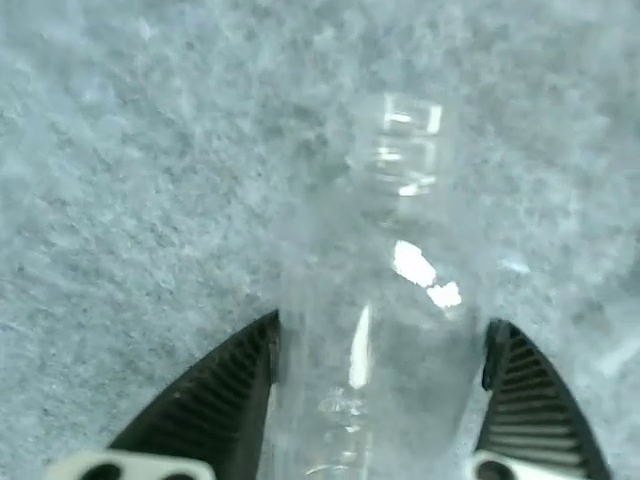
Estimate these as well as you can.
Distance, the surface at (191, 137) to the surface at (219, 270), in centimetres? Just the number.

3.3

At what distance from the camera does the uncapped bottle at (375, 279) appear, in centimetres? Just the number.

11.3

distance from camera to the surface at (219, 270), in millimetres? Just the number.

113

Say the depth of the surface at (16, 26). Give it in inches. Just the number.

3.6

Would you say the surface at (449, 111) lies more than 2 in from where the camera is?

yes

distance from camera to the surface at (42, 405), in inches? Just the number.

5.2

